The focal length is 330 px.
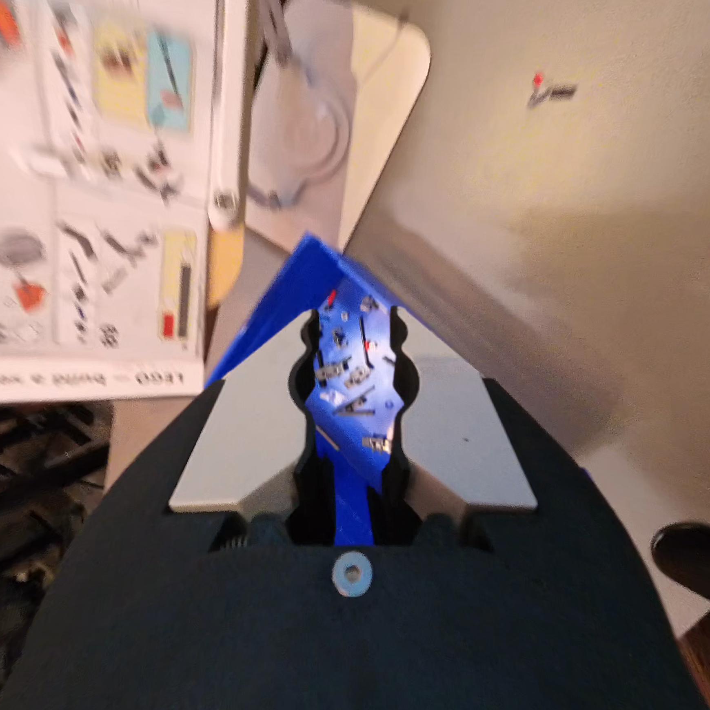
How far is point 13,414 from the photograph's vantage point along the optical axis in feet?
6.113

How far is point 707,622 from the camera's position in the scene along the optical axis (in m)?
0.319

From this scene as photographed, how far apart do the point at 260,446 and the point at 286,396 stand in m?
0.017

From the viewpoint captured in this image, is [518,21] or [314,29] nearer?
[518,21]

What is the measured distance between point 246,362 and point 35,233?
0.162 m

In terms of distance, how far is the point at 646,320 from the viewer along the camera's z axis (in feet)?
0.873

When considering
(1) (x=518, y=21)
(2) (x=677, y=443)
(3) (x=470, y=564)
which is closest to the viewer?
(3) (x=470, y=564)

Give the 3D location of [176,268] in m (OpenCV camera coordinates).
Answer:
(-0.109, -0.053, 0.199)

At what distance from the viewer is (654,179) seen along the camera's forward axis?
0.806 ft

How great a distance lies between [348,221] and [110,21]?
0.217 m

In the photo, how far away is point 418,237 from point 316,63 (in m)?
0.198

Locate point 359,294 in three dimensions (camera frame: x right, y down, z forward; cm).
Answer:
(0.5, -6.6, 35.1)

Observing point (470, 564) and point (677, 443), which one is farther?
point (677, 443)

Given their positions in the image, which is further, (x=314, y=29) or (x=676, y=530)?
(x=314, y=29)

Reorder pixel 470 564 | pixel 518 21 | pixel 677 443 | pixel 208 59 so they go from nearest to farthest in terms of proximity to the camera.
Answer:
1. pixel 470 564
2. pixel 208 59
3. pixel 518 21
4. pixel 677 443

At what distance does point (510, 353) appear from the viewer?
0.310 m

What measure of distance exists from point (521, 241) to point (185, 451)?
1.007 feet

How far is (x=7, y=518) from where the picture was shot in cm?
224.7

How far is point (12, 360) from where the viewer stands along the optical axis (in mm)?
180

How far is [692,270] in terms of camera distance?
24.9cm

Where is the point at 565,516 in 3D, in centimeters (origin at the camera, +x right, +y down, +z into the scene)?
(3.9, 2.9, 6.1)

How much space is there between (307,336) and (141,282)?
0.457 feet

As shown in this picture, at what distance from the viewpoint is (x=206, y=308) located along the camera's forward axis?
215mm
